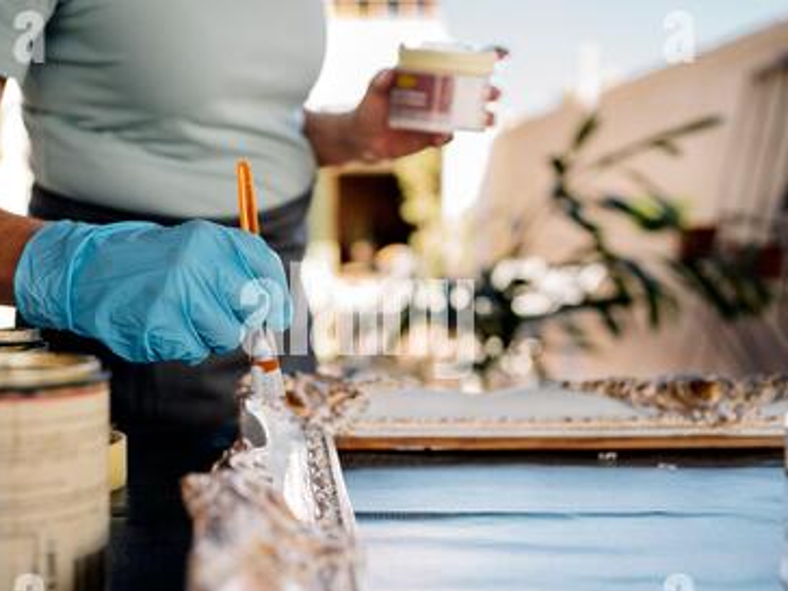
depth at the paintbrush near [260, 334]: 102.5 cm
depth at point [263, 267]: 99.6 cm
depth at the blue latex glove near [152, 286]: 98.1 cm
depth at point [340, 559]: 74.4 cm
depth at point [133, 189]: 134.8 cm
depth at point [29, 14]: 118.1 cm
